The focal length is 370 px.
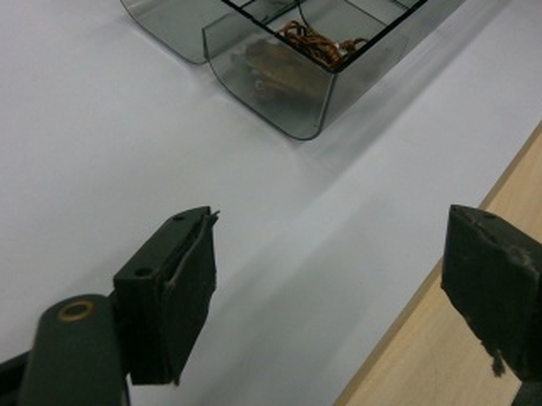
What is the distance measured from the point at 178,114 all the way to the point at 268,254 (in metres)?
0.07

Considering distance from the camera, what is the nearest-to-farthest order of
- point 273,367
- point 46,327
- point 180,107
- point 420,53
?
point 46,327 → point 273,367 → point 180,107 → point 420,53

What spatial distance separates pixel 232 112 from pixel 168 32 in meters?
0.05

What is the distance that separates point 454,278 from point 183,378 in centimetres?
8.2

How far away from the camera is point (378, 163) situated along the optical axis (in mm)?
155

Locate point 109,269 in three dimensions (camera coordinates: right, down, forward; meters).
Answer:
(-0.053, 0.022, 0.126)

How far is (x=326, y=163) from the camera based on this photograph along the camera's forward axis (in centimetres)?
15.3

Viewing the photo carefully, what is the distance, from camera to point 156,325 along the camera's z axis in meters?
0.07

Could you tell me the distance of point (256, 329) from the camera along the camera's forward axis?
12.0 centimetres

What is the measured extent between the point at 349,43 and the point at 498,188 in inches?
3.84

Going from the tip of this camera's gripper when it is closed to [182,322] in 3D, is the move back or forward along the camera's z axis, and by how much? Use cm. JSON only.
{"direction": "back", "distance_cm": 3.8}

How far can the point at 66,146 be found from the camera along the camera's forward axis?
0.488 ft

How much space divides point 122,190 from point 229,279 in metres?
0.05

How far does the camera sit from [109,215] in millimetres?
136

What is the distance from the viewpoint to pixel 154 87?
167mm

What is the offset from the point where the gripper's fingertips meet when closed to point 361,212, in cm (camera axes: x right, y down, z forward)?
(1.7, -0.4, 3.0)

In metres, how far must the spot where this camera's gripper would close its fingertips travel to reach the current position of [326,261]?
0.02

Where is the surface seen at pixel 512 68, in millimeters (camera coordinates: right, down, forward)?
(134, -75, 192)

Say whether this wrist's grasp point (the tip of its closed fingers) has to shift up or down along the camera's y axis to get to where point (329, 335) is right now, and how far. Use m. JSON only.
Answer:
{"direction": "down", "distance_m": 0.036}

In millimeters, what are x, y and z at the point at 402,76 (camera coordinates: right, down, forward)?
(67, -64, 182)

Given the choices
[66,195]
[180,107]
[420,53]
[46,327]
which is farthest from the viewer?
[420,53]

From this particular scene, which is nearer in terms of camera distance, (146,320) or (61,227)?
(146,320)

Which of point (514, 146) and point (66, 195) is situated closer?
point (66, 195)

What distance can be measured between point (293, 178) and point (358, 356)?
0.230ft

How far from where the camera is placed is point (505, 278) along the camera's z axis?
0.221 ft

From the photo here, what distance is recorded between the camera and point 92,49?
17.5 centimetres
